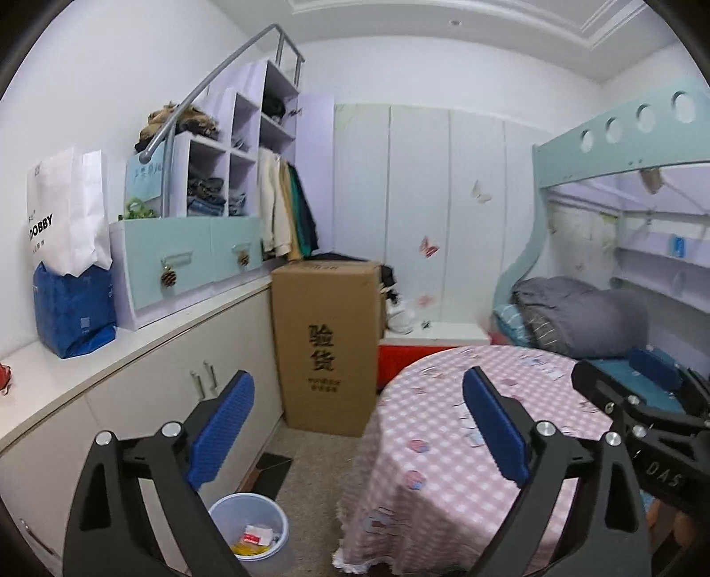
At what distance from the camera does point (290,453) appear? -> Point (290,453) sits about 1104 mm away.
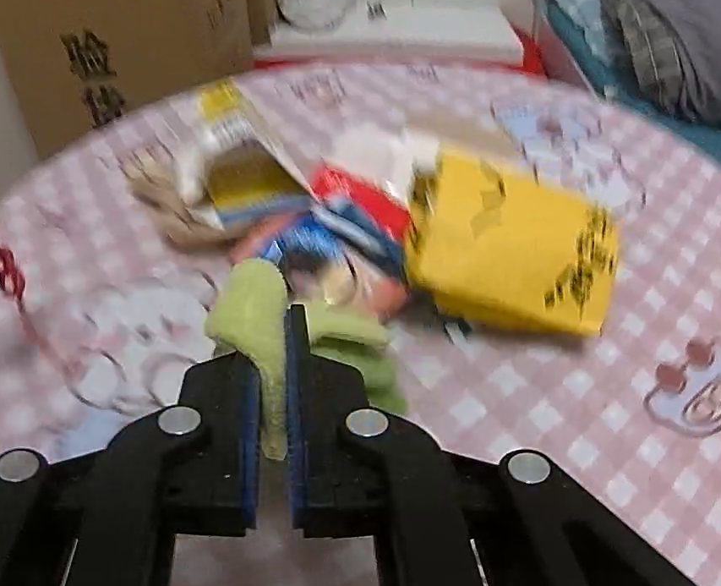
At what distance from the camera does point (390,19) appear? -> Point (390,19) sits about 1255 mm away.
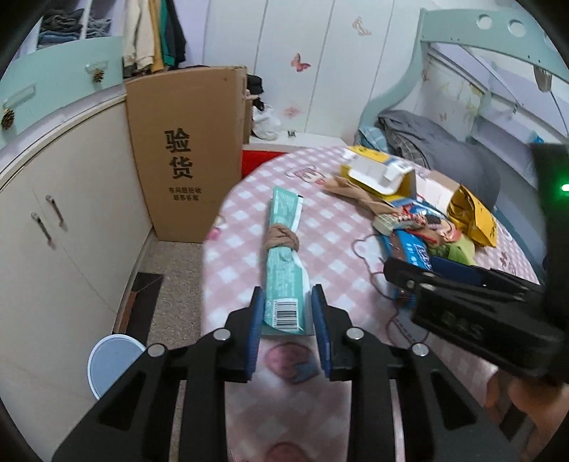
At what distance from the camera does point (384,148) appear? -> Point (384,148) sits about 1178 mm away.
